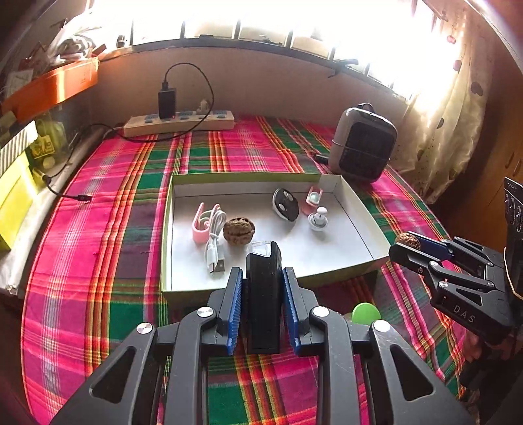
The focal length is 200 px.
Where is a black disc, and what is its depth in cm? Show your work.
Pixel: (285, 205)
Edges: (273, 193), (297, 217)
Size in pixels = √((297 - 273)² + (217 - 193)²) = 34 px
Physical size ≈ 4.2 cm
Distance = focal length × physical size / size in pixels = 200 × 4.2 / 34 = 24.7 cm
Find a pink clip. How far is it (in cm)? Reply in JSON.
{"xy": [200, 222], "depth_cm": 21.0}
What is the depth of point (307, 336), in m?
0.067
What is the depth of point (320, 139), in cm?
48.2
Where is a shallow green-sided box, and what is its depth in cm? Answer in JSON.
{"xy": [360, 209], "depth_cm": 25.5}
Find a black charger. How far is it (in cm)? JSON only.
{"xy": [167, 103], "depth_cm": 35.3}
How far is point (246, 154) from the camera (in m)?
0.348
